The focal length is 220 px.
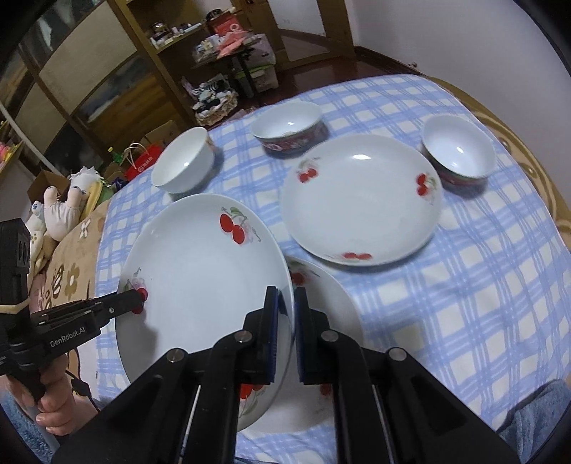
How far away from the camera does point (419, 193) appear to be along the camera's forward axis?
21.9 centimetres

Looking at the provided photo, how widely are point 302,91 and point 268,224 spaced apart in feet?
4.690

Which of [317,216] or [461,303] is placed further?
[317,216]

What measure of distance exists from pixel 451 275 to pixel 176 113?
1.523 meters

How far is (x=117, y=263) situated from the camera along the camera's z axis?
350 millimetres

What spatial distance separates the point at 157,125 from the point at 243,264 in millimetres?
1488

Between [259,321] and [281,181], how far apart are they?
0.239 metres

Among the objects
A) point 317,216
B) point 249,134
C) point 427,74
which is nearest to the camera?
point 317,216

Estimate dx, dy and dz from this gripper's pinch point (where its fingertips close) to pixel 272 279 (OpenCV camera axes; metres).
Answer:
(-0.009, -0.010, 0.006)

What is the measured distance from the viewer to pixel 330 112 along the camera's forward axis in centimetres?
34.9

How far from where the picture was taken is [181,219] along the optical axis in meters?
0.180

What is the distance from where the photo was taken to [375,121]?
0.308 m

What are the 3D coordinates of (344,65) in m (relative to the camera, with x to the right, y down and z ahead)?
(0.515, -1.491, 1.430)

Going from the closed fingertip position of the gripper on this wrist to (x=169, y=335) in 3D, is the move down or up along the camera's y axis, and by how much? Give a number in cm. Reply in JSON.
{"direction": "down", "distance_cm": 5.1}

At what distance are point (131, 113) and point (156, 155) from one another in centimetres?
57.3

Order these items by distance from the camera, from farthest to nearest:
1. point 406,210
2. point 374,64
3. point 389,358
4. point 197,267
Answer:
point 374,64 > point 406,210 > point 197,267 > point 389,358

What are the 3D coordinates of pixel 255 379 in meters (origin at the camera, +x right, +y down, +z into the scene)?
(-0.011, 0.051, 0.066)

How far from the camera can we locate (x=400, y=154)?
23.8 cm

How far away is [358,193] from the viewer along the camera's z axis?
0.255 m

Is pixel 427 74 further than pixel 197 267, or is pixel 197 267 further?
pixel 427 74

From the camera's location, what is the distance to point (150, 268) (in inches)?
7.28

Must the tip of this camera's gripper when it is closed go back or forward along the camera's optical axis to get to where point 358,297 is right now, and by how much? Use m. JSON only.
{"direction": "forward", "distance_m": 0.082}

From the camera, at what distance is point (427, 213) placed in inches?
7.83

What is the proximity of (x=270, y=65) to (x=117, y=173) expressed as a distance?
47.19 inches

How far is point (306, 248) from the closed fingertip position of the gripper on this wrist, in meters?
0.094

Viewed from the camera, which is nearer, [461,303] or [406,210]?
[461,303]

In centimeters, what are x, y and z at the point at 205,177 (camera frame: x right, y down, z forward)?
(-14.4, -10.6, 36.9)
